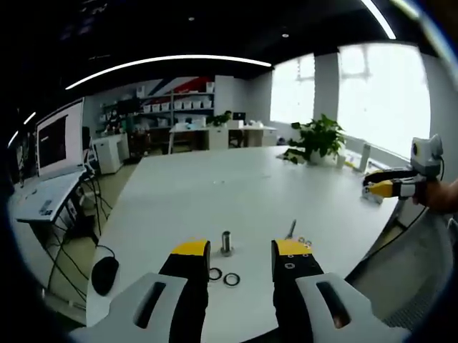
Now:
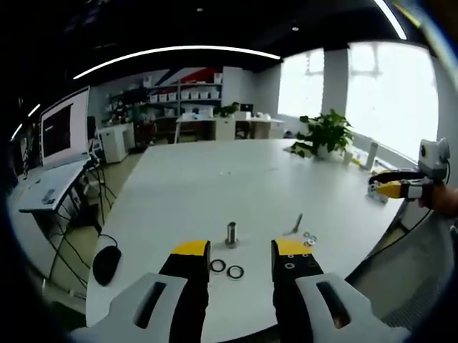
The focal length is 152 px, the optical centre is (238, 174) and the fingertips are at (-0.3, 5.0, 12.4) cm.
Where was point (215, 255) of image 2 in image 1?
[212, 263]
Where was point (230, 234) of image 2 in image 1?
[225, 242]
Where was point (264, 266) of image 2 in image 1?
[262, 271]
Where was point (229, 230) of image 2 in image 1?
[223, 239]
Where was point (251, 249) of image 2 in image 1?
[247, 257]
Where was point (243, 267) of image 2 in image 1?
[239, 275]
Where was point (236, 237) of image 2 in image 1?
[231, 245]
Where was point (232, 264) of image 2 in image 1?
[228, 272]
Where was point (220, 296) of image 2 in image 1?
[218, 303]
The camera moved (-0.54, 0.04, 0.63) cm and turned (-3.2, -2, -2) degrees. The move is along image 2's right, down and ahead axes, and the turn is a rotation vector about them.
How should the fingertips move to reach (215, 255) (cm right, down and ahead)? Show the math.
Same point in image 1: (212, 263)
Lens distortion: too large to triangulate
Estimated depth ≈ 29.3 cm
Right of the camera ≈ -5.0 cm
Down from the camera ≈ 17.5 cm
Offset = (right, down, depth) − fingertips = (-5.0, 17.5, 29.3) − (-0.3, 5.0, 12.4) = (-4.7, 12.5, 16.9) cm
Between the fingers? no
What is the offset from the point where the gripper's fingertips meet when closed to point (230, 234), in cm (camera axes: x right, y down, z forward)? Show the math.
Same point in image 1: (225, 242)
Lens distortion: small
Without the rotation = (225, 242) rotated by (3.2, 2, 2) degrees = (228, 232)
Parallax in x = 228 − 230 = -2 px, too small to triangulate
Estimated depth ≈ 30.2 cm
Right of the camera ≈ -1.7 cm
Down from the camera ≈ 12.5 cm
Offset = (right, down, depth) − fingertips = (-1.7, 12.5, 30.2) − (-0.3, 5.0, 12.4) = (-1.4, 7.5, 17.8) cm
Between the fingers? no
